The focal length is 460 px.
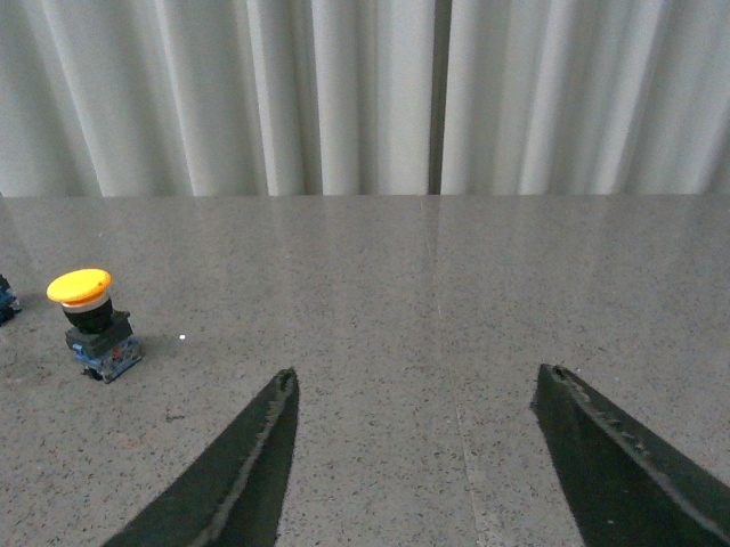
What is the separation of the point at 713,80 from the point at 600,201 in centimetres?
20.4

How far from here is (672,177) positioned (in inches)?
26.28

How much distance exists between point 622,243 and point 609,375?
251 millimetres

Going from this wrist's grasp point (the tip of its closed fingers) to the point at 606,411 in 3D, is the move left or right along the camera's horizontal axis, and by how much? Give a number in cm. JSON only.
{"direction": "right", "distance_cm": 3.5}

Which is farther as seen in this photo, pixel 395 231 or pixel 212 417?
pixel 395 231

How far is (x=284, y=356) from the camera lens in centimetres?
35.7

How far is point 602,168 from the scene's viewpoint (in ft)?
2.181

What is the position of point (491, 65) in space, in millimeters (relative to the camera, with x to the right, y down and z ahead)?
(168, -286, 604)

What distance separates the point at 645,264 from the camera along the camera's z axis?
0.476 metres

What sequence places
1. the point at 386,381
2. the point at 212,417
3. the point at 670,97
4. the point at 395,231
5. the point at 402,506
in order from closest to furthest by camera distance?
the point at 402,506
the point at 212,417
the point at 386,381
the point at 395,231
the point at 670,97

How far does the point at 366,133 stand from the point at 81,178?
18.44 inches

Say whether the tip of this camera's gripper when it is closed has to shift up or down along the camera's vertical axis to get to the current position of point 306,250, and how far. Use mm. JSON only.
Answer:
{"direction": "up", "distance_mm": 55}

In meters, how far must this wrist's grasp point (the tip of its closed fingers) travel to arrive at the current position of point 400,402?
0.221

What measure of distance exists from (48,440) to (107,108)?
1.733 feet

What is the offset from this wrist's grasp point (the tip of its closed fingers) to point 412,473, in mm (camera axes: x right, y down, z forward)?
(19, 91, 163)

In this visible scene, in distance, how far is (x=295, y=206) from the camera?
0.631 meters

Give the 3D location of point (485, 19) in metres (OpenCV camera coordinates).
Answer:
(0.152, -0.328, 0.570)

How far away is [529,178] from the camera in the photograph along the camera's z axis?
66.9 cm

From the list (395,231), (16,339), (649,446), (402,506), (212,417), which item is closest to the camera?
(649,446)

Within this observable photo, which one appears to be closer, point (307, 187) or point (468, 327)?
point (468, 327)

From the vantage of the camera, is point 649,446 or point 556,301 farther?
point 556,301

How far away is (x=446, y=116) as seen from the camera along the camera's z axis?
62.9 cm

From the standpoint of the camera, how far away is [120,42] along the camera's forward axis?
2.029ft

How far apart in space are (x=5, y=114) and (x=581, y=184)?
2.799 ft

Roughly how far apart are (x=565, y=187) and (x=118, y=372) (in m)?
0.639

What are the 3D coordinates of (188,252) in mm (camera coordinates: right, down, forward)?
(-202, -30, 519)

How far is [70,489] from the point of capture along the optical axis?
258 millimetres
